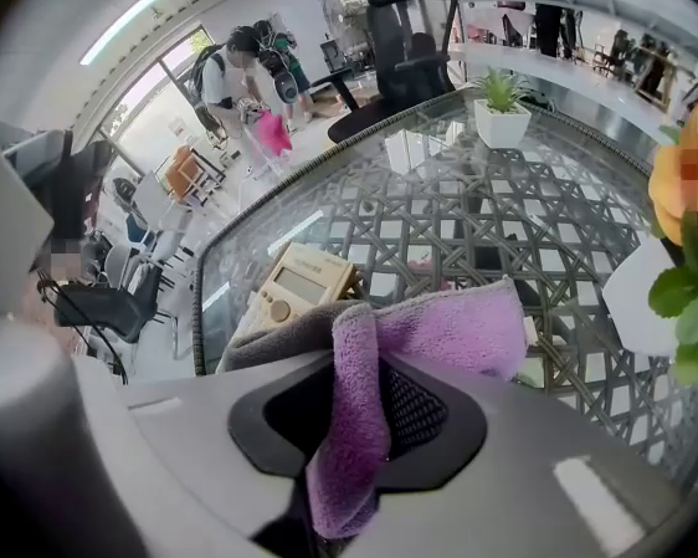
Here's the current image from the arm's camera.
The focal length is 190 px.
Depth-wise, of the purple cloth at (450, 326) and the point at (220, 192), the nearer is the purple cloth at (450, 326).
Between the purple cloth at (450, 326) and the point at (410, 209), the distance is 12.7 cm.
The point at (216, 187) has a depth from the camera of 253.4 cm.
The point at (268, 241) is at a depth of 23.4 cm.
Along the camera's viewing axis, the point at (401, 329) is 10.3 cm out.
